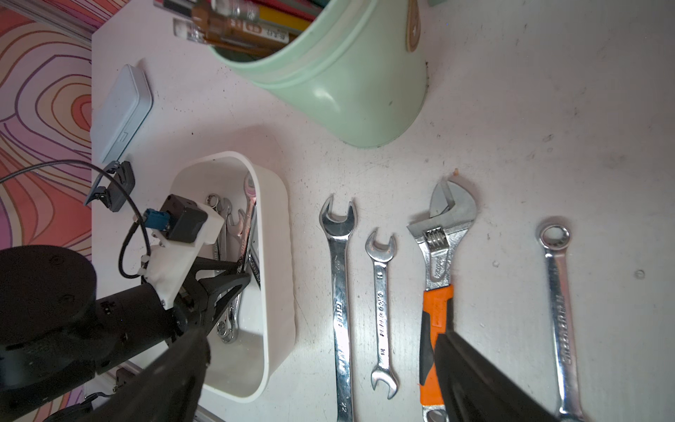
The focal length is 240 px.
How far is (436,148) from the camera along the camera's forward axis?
217 millimetres

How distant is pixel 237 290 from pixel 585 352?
0.329 metres

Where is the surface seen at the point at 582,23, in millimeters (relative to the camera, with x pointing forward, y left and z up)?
(173, -188, 128)

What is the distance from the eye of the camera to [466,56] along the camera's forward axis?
207 millimetres

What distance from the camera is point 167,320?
0.758 feet

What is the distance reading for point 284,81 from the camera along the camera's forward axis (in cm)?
12.1

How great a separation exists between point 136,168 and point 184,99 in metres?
0.187

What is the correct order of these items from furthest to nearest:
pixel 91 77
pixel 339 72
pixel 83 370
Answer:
pixel 91 77 → pixel 83 370 → pixel 339 72

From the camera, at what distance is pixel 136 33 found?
484 millimetres

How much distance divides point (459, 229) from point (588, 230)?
0.269ft

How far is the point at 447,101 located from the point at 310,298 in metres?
0.237

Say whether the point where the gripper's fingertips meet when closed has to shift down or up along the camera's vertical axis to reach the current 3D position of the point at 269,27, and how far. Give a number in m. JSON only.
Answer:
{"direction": "up", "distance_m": 0.138}

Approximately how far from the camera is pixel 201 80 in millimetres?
380

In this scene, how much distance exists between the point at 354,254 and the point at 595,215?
7.39 inches

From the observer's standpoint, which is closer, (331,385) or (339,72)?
(339,72)

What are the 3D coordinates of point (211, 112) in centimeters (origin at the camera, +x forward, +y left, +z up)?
(36.7, 17.9, 14.4)

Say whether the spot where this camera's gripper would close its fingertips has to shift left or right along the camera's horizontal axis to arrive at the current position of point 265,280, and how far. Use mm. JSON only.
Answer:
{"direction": "left", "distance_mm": 62}

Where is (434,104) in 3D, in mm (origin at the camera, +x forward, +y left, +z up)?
(218, -99, 92)

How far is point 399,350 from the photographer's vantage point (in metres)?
0.231

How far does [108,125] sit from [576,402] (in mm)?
746

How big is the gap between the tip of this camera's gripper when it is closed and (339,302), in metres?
0.167

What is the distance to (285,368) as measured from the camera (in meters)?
0.294

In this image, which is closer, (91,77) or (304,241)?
(304,241)

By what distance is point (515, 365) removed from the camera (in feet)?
0.618

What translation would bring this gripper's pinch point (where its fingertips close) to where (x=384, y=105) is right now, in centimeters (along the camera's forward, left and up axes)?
(7.5, -4.1, 12.2)

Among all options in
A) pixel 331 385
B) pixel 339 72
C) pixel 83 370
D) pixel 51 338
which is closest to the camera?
pixel 339 72

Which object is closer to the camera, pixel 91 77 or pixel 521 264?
pixel 521 264
